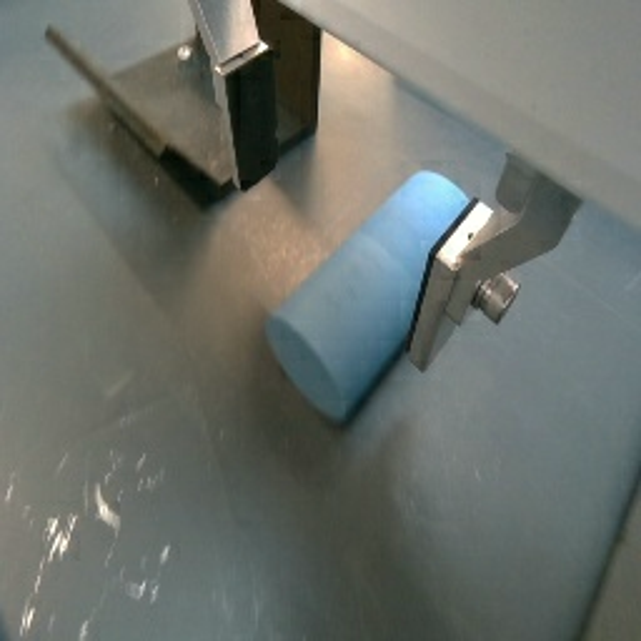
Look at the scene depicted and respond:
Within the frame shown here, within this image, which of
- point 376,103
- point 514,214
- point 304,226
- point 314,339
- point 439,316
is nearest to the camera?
point 514,214

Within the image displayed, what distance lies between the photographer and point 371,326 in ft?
0.476

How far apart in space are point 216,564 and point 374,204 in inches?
6.16

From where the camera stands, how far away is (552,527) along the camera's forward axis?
0.139m

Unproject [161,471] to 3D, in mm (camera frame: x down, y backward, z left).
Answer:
(42, -142, 55)

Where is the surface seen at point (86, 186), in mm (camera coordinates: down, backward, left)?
(-55, -214, 125)

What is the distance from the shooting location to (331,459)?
0.147 m

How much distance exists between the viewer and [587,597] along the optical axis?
0.422ft

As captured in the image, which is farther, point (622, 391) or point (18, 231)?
point (18, 231)

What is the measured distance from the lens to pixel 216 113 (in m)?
0.241

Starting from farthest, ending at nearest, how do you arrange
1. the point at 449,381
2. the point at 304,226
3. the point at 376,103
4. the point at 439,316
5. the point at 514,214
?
the point at 376,103 > the point at 304,226 > the point at 449,381 > the point at 439,316 > the point at 514,214

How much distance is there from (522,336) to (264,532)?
132mm

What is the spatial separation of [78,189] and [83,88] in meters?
0.083

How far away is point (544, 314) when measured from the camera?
0.187 metres

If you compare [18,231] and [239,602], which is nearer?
[239,602]

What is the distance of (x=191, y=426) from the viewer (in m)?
0.151

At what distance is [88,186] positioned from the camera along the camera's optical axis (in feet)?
0.702

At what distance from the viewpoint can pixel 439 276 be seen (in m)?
0.106

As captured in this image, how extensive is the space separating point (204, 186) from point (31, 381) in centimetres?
11.1

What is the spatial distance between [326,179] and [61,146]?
158 mm

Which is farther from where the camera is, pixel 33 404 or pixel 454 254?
pixel 33 404

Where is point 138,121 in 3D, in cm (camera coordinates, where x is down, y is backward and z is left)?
(-7.0, -18.2, 8.2)

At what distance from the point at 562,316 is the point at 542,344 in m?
0.020
